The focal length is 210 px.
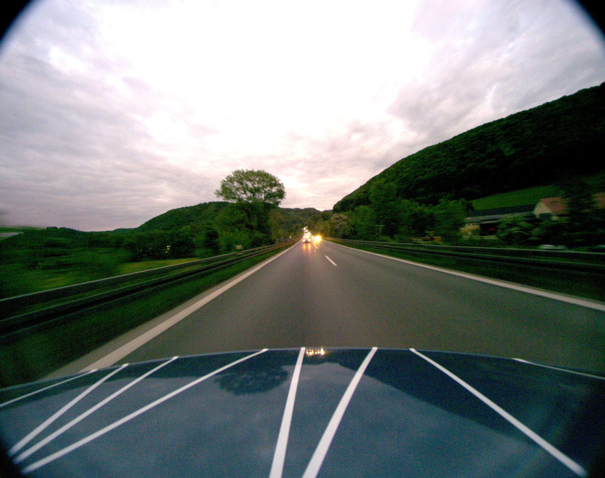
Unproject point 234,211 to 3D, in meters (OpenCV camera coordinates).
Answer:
(-13.52, -5.74, 41.40)

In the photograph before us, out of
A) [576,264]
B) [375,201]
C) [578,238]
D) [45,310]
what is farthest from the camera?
[578,238]

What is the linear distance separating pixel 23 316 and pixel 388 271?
412 inches

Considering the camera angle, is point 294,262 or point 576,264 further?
point 294,262

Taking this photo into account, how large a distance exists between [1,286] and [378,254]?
64.2 feet

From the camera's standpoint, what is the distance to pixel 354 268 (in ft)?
36.7

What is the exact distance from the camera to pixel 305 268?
37.7 feet

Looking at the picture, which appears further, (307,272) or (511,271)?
(307,272)

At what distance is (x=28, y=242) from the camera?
30.3 ft

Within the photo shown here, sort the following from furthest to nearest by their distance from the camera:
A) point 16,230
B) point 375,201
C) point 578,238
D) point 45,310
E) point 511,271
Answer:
point 578,238, point 375,201, point 16,230, point 511,271, point 45,310

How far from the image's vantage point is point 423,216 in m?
58.2

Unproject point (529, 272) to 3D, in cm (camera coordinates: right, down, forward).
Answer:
(637, 89, 598)

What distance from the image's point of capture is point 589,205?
3910 centimetres

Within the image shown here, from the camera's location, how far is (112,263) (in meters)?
9.65

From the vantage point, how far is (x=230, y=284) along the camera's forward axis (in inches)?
322

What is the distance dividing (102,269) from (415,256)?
1644 cm

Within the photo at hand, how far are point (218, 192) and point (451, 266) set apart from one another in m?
43.5

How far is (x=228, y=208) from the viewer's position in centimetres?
4016

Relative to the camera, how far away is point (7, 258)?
29.0ft

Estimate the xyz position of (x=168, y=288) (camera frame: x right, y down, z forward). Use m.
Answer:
(-3.71, 1.30, 5.83)

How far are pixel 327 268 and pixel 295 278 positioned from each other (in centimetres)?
321

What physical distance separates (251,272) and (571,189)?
65.3 metres

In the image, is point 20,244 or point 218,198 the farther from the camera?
point 218,198
